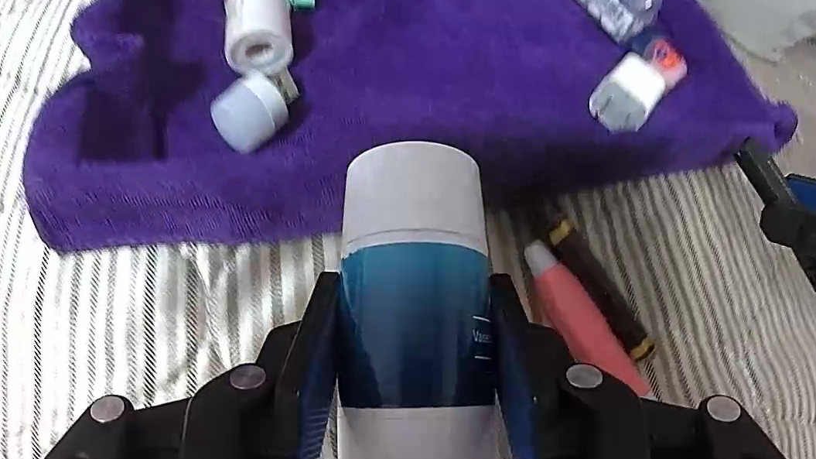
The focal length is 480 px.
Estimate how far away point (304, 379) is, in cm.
7.8
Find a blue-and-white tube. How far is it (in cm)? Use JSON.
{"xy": [414, 309], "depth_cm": 9.4}
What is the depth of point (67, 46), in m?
0.190
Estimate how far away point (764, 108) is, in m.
0.216
